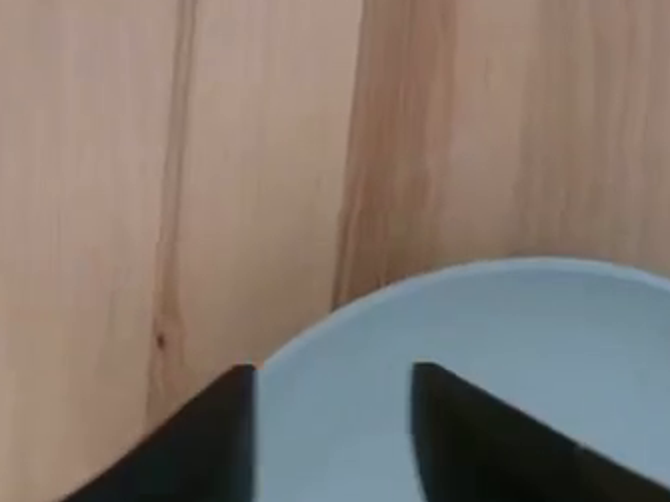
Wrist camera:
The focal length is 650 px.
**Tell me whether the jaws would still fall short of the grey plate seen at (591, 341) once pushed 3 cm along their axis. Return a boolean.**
true

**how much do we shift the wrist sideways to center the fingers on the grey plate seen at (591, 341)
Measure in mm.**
Best guess: 78 mm right.

